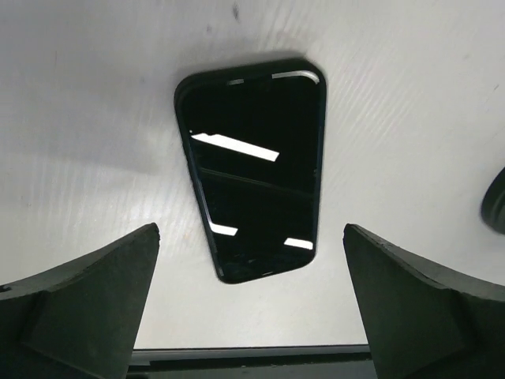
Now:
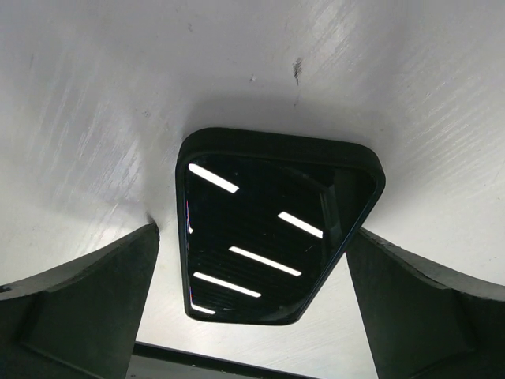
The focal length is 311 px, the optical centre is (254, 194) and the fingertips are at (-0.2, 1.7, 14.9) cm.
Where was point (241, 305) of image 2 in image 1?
[263, 252]
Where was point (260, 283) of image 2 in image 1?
[271, 219]
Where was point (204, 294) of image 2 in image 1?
[228, 247]
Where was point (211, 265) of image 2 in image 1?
[226, 213]
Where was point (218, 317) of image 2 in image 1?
[246, 274]
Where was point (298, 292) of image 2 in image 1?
[306, 219]
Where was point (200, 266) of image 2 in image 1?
[218, 216]
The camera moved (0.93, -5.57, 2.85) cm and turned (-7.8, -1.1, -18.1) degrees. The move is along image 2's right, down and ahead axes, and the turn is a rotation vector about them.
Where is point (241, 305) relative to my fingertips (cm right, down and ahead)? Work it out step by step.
Match in image 1: (263, 252)
Lens distortion: small
With the camera's turn undone = (263, 252) rotated by (7.8, 1.1, 18.1) degrees = (257, 211)
Parallax in y = 211 − 305 = -94 px
Pixels from centre = 211 − 194 = 17 px
Depth = (focal length × move down − pixels from centre × move ahead) / parallax = (311 × (-5.57) − 17 × 2.85) / (-94) = (-1732.27 − 48.45) / (-94) = -1780.72 / (-94) = 18.9 cm
Right of the camera = (x − centre x) × depth / focal length = (241 − 254) × 18.9 / 311 = -0.8 cm
Down from the camera = (y − centre y) × depth / focal length = (305 − 194) × 18.9 / 311 = 6.7 cm
From the fingertips = (right, down, depth) − fingertips = (-0.8, 6.7, 18.9) − (-0.2, 1.7, 14.9) = (-0.6, 5.0, 4.0) cm
If I closed now, would that point be between the fingertips? no
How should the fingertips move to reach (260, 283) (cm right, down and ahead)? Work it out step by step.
Match in image 1: (271, 219)
Lens distortion: small
With the camera's turn undone = (271, 219) rotated by (7.8, 1.1, 18.1) degrees = (275, 182)
Parallax in y = 182 − 283 = -101 px
Pixels from centre = 182 − 194 = -12 px
Depth = (focal length × move down − pixels from centre × move ahead) / parallax = (311 × (-5.57) − (-12) × 2.85) / (-101) = (-1732.27 − (-34.2)) / (-101) = -1698.07 / (-101) = 16.8 cm
Right of the camera = (x − centre x) × depth / focal length = (260 − 254) × 16.8 / 311 = 0.3 cm
Down from the camera = (y − centre y) × depth / focal length = (283 − 194) × 16.8 / 311 = 4.8 cm
From the fingertips = (right, down, depth) − fingertips = (0.3, 4.8, 16.8) − (-0.2, 1.7, 14.9) = (0.5, 3.1, 1.9) cm
If I closed now, would that point be between the fingertips? no
